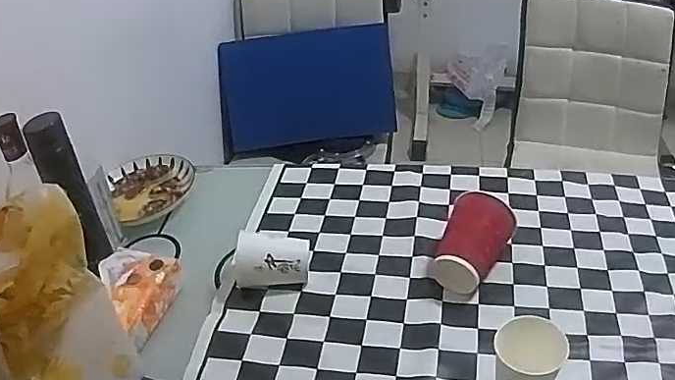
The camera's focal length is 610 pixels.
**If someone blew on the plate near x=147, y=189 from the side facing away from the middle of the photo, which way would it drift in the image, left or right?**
Right

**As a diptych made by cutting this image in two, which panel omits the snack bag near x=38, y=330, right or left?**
Right

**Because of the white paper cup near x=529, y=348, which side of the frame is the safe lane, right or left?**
Left

